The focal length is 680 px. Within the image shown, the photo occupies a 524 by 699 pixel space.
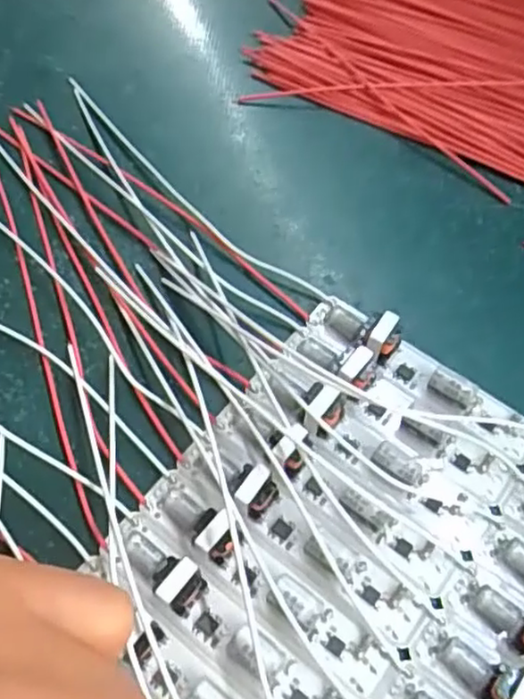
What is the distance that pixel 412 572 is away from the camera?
0.176m

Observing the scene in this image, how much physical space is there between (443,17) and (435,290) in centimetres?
12.6

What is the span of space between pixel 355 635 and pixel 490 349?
0.097 meters

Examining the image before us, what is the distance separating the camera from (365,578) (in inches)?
6.88

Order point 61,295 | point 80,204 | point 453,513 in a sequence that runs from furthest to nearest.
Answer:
point 80,204 > point 61,295 > point 453,513

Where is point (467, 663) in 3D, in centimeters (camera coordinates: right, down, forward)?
(4.8, 7.3, 16.1)

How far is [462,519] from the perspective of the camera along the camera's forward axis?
183 mm

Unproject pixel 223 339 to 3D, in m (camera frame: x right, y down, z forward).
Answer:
(-0.012, -0.003, 0.214)

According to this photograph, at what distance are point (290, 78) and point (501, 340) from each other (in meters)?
0.132

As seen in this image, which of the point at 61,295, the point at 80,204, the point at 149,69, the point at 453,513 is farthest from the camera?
the point at 149,69

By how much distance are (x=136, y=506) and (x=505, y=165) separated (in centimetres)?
17.5

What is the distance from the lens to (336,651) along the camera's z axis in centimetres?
16.6

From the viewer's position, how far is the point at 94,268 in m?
0.220

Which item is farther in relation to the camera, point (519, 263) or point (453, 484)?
point (519, 263)

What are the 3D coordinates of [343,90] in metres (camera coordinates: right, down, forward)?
(0.031, -0.100, 0.260)

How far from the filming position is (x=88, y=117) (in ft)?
0.841

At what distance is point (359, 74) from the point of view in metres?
0.262

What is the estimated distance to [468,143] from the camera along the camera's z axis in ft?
0.822

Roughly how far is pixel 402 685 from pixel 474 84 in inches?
8.22

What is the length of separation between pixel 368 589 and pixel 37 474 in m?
0.092

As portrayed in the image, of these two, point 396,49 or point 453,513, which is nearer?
point 453,513

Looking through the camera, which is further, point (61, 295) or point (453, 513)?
point (61, 295)

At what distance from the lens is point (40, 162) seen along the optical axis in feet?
0.800
